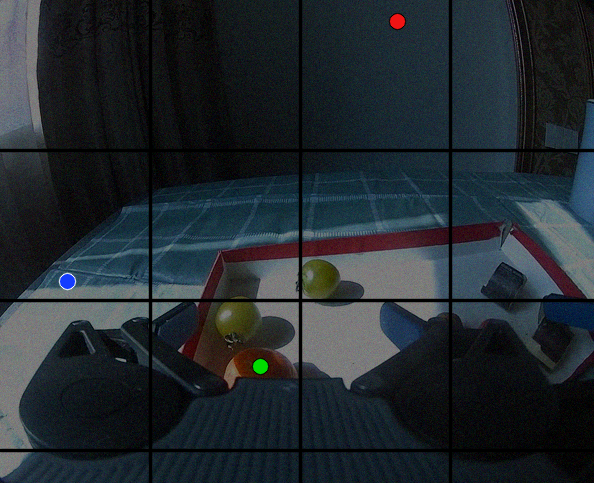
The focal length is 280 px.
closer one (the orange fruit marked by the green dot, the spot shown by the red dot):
the orange fruit marked by the green dot
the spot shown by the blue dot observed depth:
11 inches
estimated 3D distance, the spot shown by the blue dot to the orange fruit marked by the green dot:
13 inches
